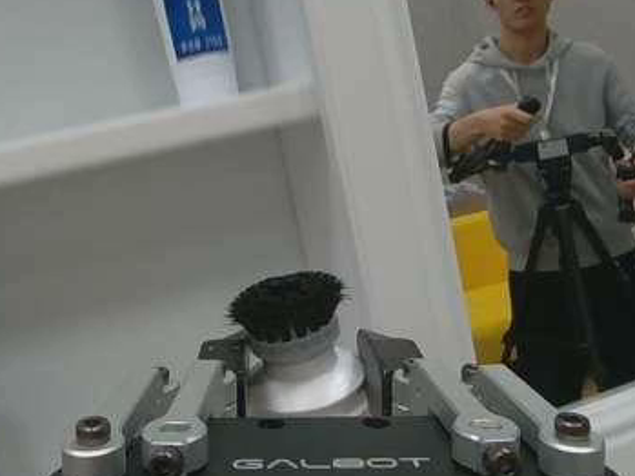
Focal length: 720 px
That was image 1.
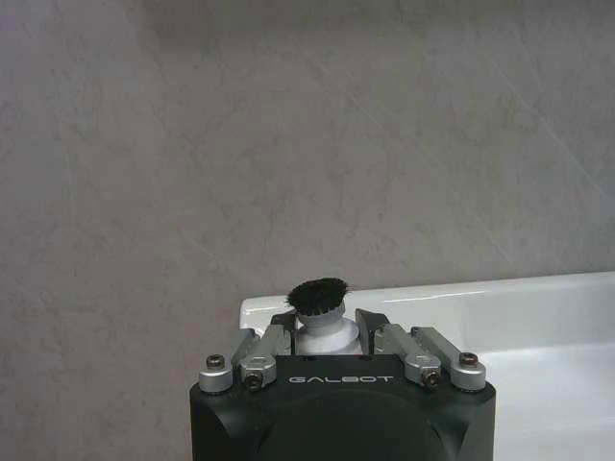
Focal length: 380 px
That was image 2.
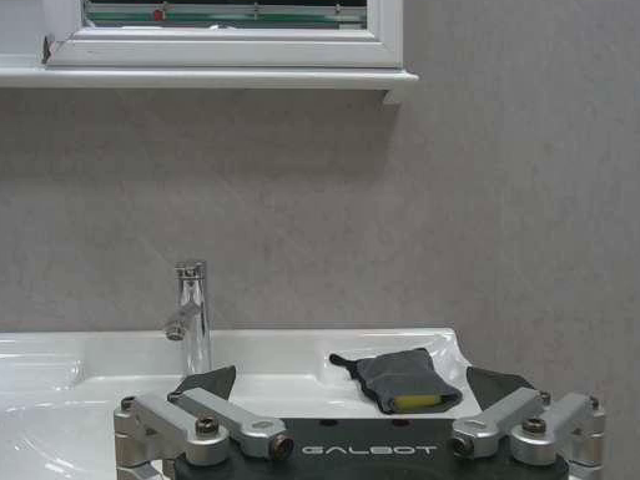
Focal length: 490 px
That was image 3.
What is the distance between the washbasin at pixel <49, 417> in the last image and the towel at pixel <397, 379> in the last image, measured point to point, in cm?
47.6 centimeters
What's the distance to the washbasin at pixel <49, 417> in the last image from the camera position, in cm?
65.3 centimeters
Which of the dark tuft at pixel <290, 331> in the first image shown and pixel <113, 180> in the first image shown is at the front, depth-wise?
The dark tuft at pixel <290, 331> in the first image shown
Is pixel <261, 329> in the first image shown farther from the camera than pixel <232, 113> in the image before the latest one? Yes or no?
No
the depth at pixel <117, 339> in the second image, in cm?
40.4 centimeters
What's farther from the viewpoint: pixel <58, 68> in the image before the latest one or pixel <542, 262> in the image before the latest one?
Pixel <542, 262> in the image before the latest one
